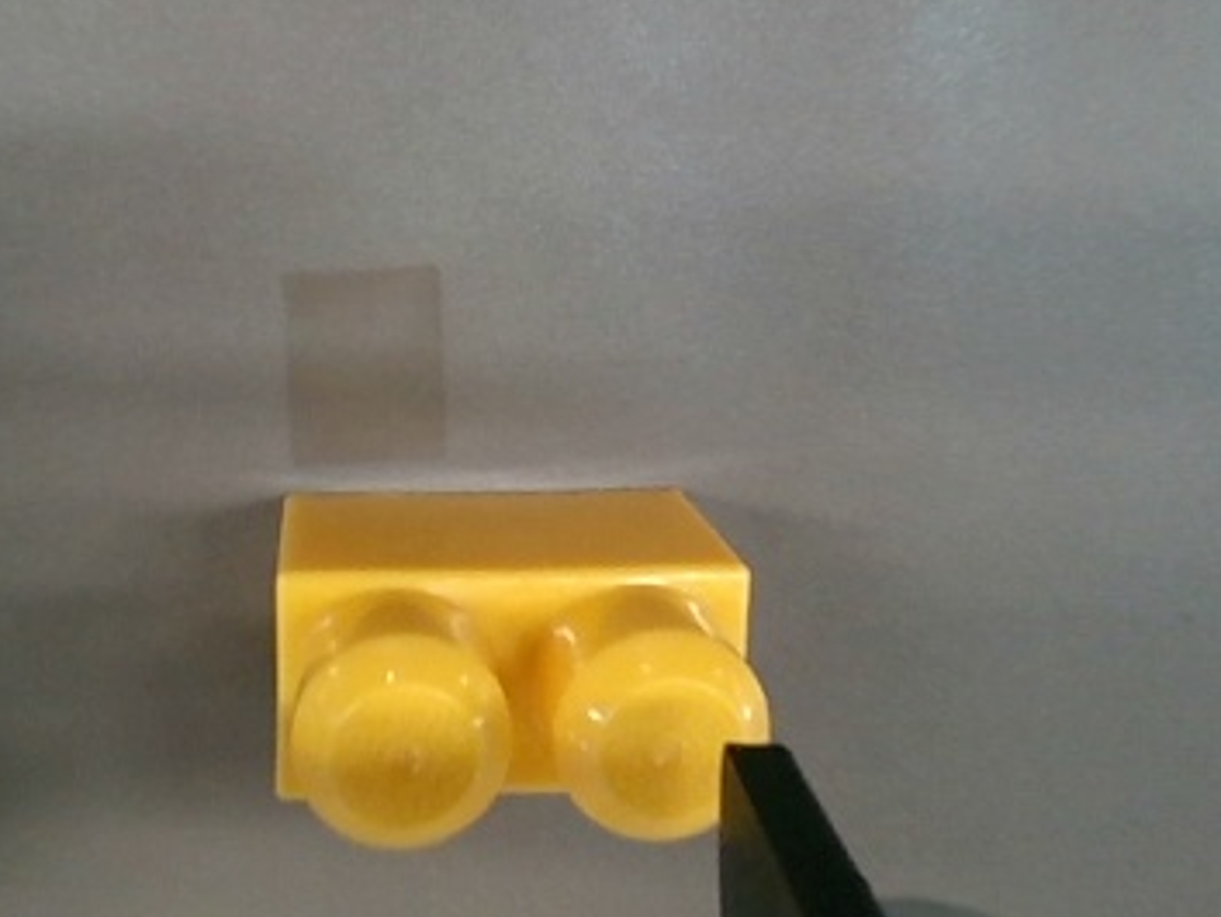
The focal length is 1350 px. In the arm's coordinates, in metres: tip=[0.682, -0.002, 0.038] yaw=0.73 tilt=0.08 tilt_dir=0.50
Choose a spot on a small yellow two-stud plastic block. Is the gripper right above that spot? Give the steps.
Small yellow two-stud plastic block: pixel (479, 648)
Spot straight below the gripper: (331, 774)
Error right in the picture: about 0.018 m
Error up in the picture: about 0.013 m
Picture right, in the arm's axes = (cos(yaw), sin(yaw)) = (cos(0.73), sin(0.73)) = (0.745, 0.667)
Picture up, in the arm's axes = (-sin(yaw), cos(yaw)) = (-0.667, 0.745)
Move = error right * picture right + error up * picture up = 0.018 * (0.745, 0.667) + 0.013 * (-0.667, 0.745) = (0.005, 0.022) m
New position = tip + move = (0.682, -0.002) + (0.005, 0.022) = (0.687, 0.020) m
Distance to move = sqrt(0.005^2 + 0.022^2) = 0.023 m
Lined up (within 0.02 m)? 0.023 >= 0.02, so no
